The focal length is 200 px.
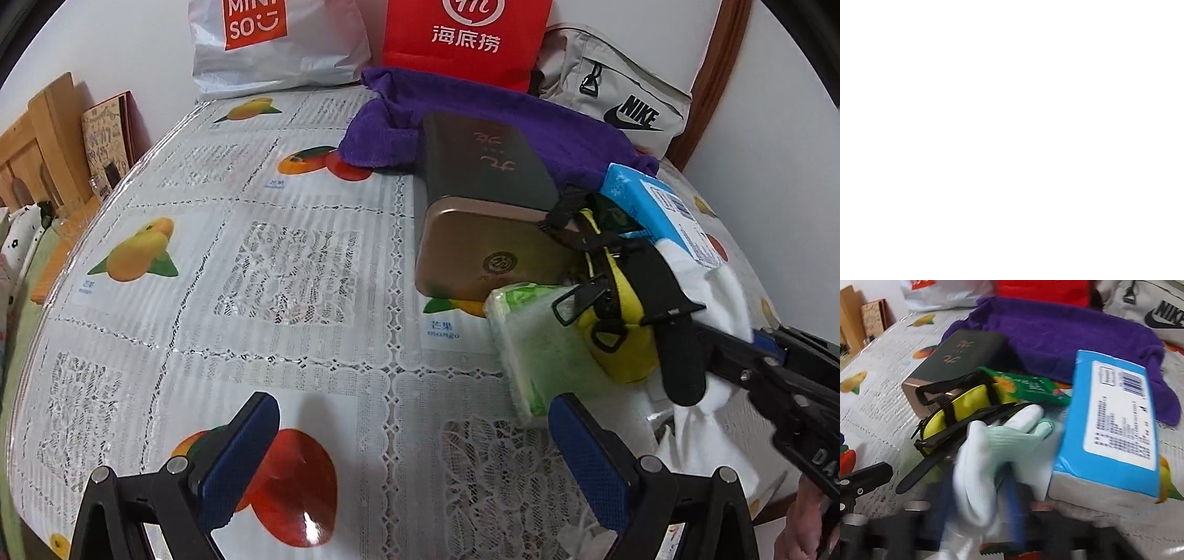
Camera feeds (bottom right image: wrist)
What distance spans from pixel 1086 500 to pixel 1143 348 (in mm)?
285

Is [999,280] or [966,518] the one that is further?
[999,280]

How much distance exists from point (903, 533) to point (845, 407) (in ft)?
1.022

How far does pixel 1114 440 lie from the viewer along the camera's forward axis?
5.52 inches

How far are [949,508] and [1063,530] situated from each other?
5.3cm

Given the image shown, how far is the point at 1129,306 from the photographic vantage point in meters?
0.347

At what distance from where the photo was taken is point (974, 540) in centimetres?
15.0

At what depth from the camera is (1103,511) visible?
5.98 inches

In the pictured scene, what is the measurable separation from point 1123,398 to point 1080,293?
0.348m

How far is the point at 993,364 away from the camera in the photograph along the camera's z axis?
0.709 ft

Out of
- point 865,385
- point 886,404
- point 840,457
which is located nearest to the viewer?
point 840,457

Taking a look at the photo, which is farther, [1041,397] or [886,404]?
[886,404]

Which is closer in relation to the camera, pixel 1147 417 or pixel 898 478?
pixel 1147 417

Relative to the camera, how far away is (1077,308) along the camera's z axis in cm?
36.1

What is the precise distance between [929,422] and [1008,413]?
61 mm

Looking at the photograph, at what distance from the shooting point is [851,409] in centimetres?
24.9

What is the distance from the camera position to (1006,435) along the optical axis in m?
0.115

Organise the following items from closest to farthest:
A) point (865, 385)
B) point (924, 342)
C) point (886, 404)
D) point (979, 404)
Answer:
point (979, 404), point (886, 404), point (865, 385), point (924, 342)

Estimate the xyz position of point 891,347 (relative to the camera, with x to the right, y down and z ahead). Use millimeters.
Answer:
(-256, -159, 364)

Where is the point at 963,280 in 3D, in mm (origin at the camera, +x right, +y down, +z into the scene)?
(-102, -328, 390)

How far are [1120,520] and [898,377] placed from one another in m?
0.358

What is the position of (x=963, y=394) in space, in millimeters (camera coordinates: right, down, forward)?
(-40, -21, 167)

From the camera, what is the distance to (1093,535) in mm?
69
